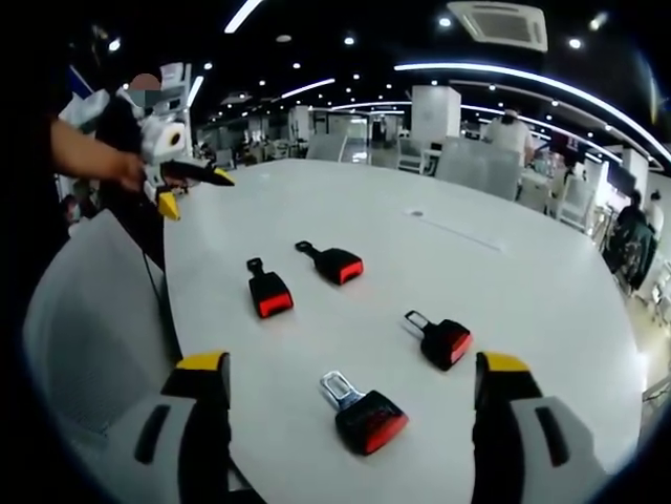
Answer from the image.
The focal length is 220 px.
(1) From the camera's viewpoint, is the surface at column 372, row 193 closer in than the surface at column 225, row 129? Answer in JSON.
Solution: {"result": true}
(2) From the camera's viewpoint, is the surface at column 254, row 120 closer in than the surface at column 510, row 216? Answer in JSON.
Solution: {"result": false}
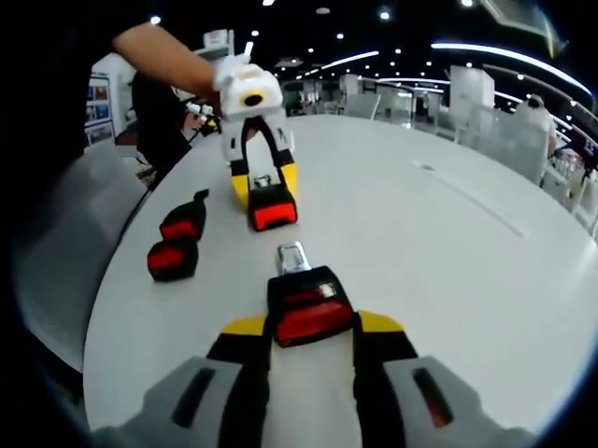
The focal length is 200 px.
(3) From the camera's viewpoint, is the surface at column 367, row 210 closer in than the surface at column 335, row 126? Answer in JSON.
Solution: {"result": true}
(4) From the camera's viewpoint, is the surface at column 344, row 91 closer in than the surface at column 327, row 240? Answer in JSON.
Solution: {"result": false}
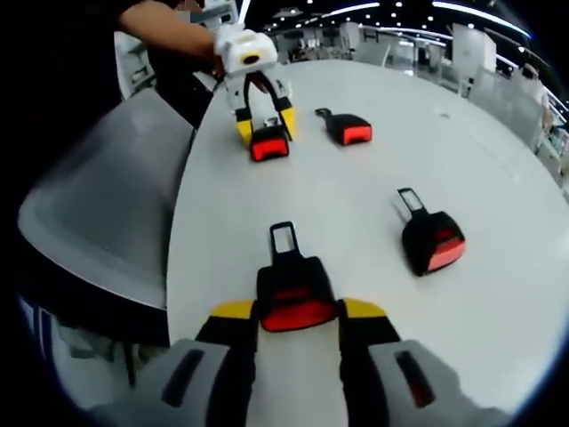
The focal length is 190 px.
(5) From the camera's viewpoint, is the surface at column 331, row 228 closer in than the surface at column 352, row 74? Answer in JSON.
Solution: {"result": true}
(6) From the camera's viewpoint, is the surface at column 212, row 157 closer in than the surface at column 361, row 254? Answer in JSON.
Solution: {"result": false}
